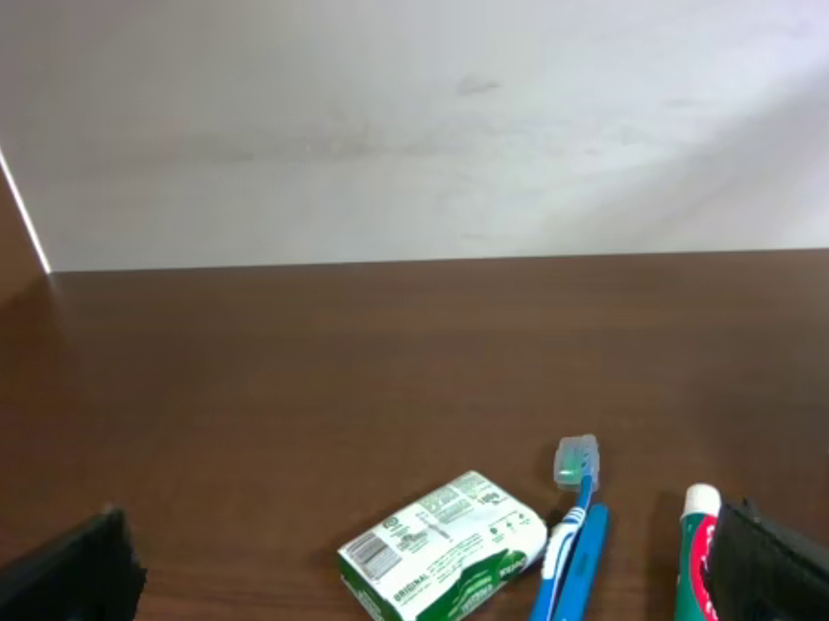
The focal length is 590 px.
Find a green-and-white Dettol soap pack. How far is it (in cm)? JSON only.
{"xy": [432, 561], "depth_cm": 25.6}
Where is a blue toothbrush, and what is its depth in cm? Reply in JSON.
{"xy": [578, 454], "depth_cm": 33.4}
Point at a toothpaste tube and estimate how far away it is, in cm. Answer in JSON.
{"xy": [700, 620], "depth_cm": 23.9}
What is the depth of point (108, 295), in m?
0.63
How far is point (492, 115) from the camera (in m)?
0.56
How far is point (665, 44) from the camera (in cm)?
51.2
